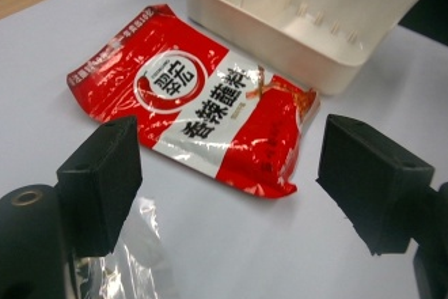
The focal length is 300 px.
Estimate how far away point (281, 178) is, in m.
0.23
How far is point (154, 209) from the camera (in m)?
0.23
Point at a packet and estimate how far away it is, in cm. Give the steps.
Pixel: (221, 112)
Endpoints: (104, 48), (297, 150)
Apparent size = √((297 - 104)² + (150 - 48)²) = 218 px
Physical size ≈ 20.7 cm
Distance from the camera = focal length × physical size / apparent size = 300 × 20.7 / 218 = 28.5 cm
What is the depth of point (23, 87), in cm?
27.5
